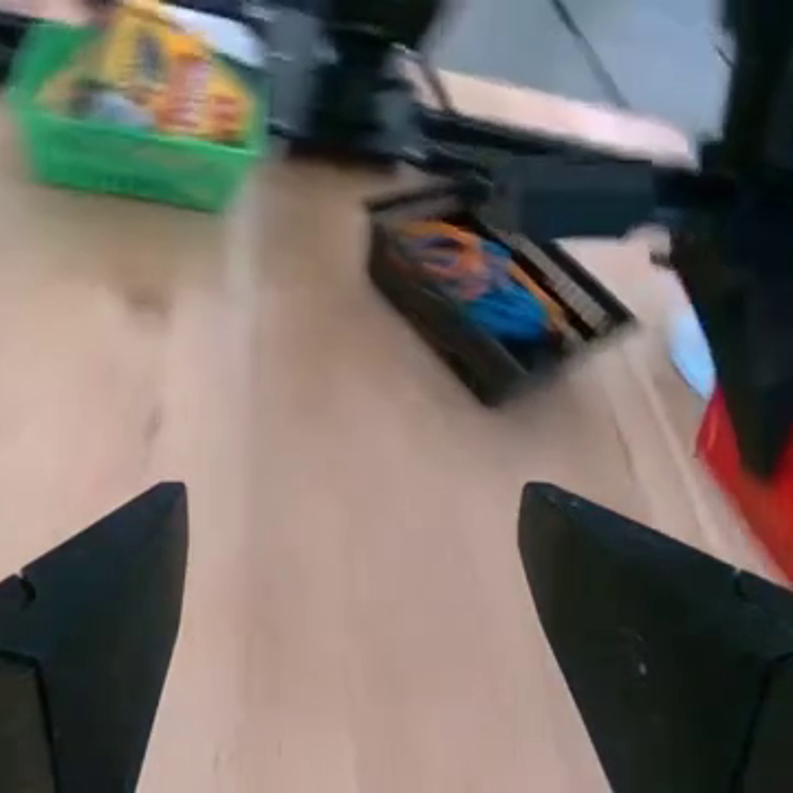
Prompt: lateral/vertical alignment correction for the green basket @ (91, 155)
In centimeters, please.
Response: left 14.0, up 3.8

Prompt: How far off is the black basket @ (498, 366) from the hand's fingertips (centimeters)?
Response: 32.0

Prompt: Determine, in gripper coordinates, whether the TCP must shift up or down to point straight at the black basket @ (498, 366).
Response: down

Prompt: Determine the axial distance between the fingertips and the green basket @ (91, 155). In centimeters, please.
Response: 37.6

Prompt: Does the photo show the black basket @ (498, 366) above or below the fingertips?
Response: above

